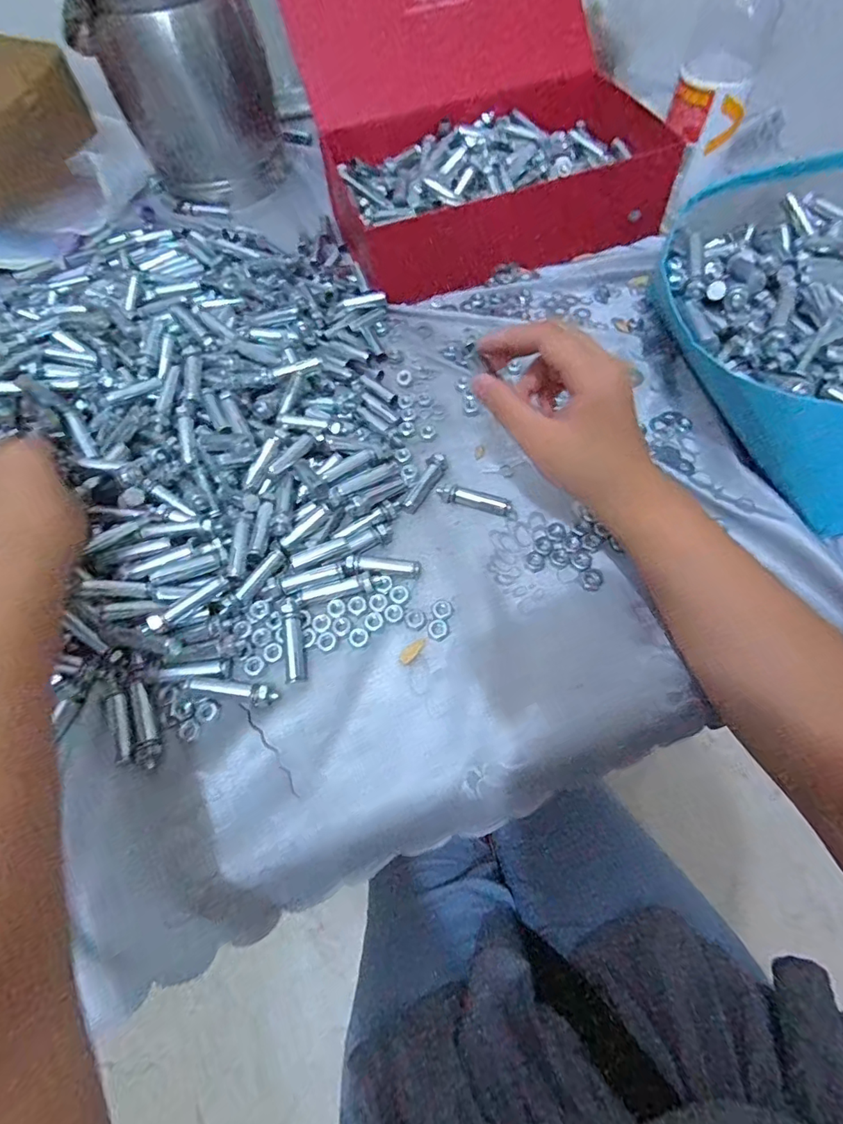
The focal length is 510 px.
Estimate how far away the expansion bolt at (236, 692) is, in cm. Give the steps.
Opposite edges: (183, 685), (278, 697)
True size ≈ 6.0 cm
Size in pixels = sqrt((278 - 183)^2 + (697 - 685)^2) = 96 px
Depth = focal length * true size / size in pixels = 510 * 6.0 / 96 = 31.9 cm
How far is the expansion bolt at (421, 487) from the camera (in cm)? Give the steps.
Opposite edges: (443, 455), (406, 513)
True size ≈ 5.1 cm
Size in pixels = sqrt((443 - 406)^2 + (513 - 455)^2) = 69 px
Depth = focal length * true size / size in pixels = 510 * 5.1 / 69 = 37.7 cm
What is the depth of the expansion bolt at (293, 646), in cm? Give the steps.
Opposite edges: (288, 598), (296, 683)
True size ≈ 5.5 cm
Size in pixels = sqrt((296 - 288)^2 + (683 - 598)^2) = 85 px
Depth = focal length * true size / size in pixels = 510 * 5.5 / 85 = 33.0 cm
